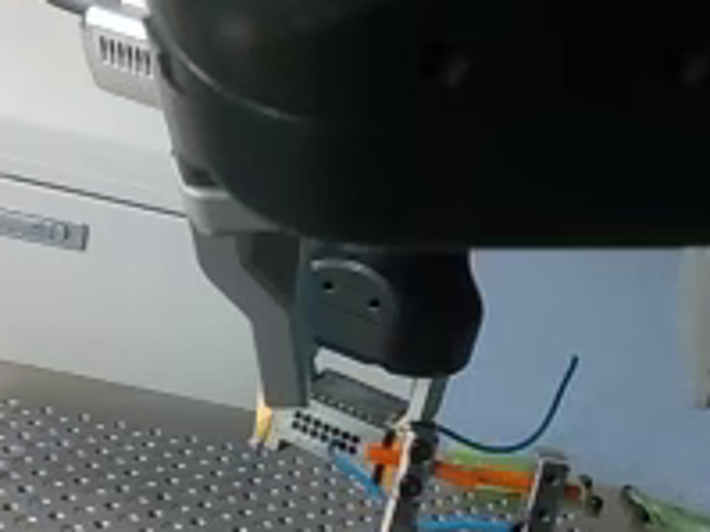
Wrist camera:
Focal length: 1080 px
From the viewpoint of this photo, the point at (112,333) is one hundred fifteen centimetres away.
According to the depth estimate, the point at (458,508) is fifty-nine centimetres from the camera.
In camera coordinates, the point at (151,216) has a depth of one hundred twelve centimetres.
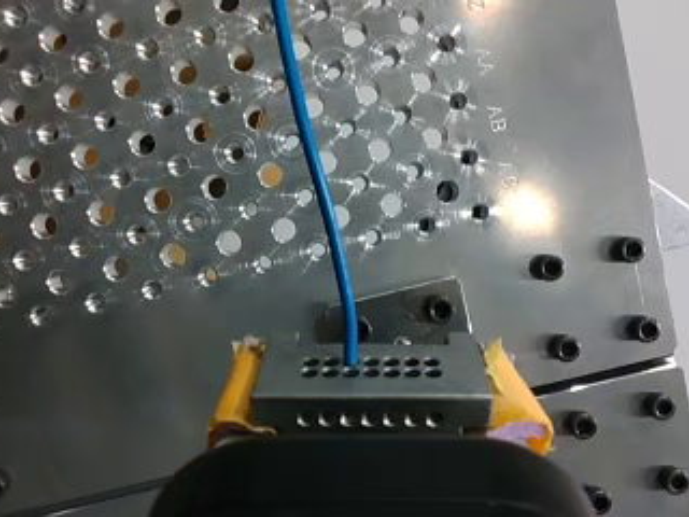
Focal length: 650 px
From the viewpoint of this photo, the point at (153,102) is twenty-three centimetres away.
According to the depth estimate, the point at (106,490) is twenty-four centimetres from the camera.
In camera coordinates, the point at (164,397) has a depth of twenty-three centimetres.
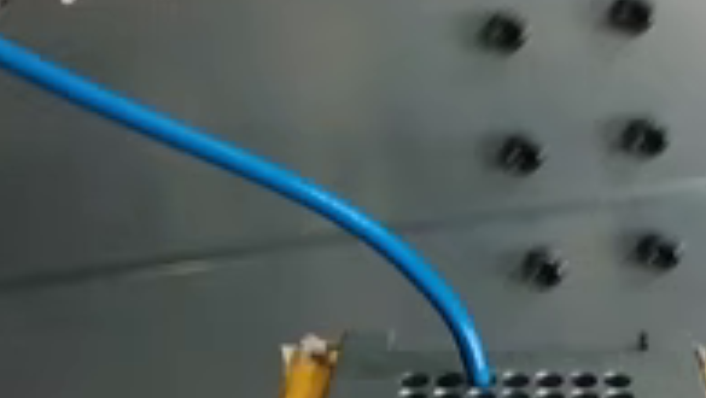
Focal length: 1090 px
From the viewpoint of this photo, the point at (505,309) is twenty-seven centimetres away.
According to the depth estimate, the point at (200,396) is twenty-nine centimetres from the camera.
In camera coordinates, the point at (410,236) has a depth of twenty-seven centimetres.
